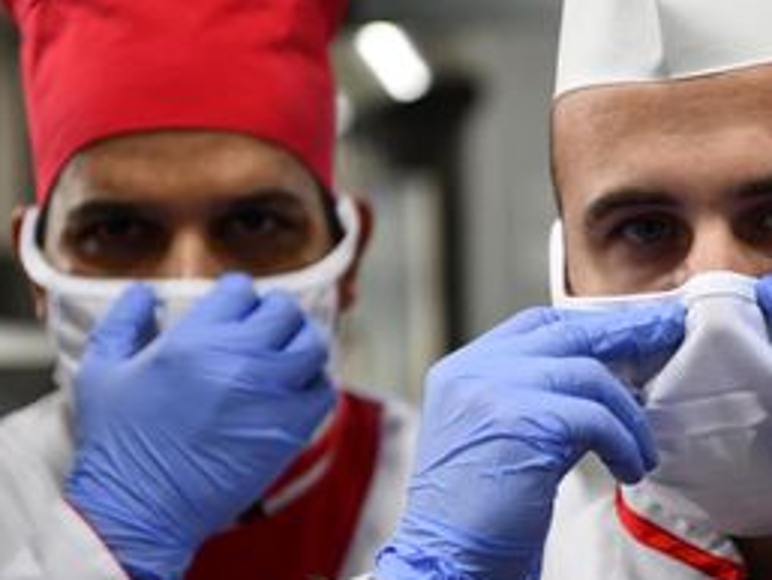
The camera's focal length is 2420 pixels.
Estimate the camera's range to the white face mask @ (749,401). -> Roughly 1147 mm.
